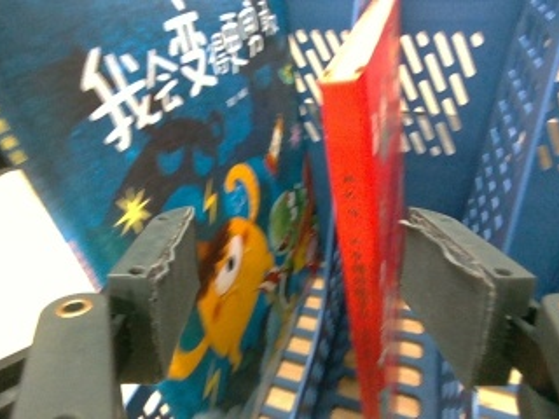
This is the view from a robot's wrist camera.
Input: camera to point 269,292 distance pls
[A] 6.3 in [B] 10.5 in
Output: B
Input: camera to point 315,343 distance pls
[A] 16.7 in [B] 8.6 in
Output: B
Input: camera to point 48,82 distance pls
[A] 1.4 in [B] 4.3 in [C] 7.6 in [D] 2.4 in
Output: B
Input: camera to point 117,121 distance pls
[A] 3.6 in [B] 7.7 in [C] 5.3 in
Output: C
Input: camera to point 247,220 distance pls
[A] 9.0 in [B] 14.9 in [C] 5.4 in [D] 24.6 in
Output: A
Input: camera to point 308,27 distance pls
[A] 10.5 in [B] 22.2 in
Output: A
